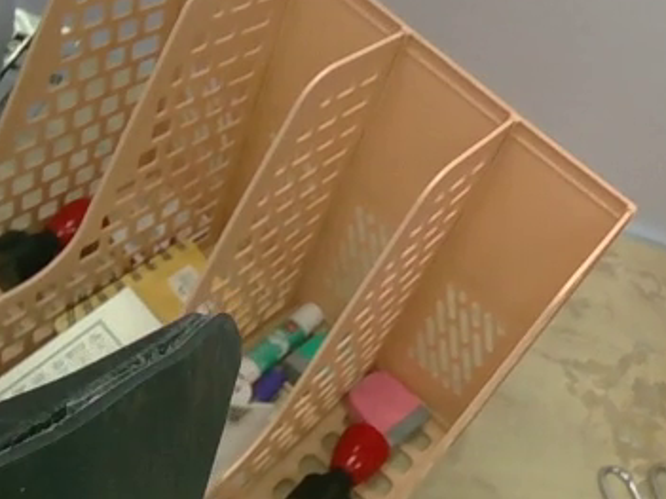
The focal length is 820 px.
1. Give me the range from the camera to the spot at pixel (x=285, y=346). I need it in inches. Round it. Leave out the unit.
24
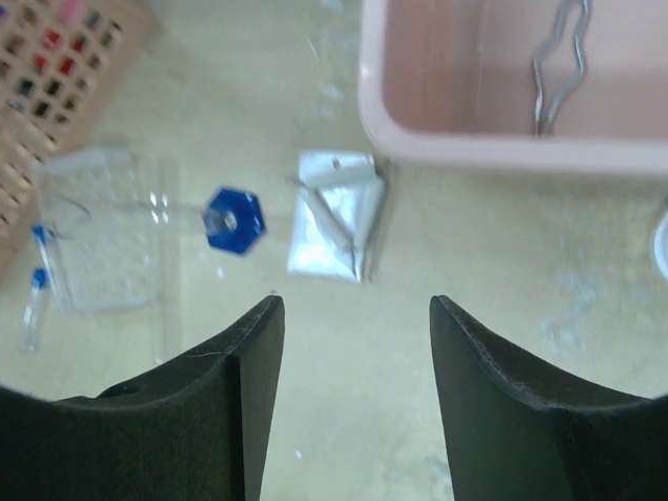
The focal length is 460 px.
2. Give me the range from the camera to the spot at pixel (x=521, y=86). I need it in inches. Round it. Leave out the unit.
12
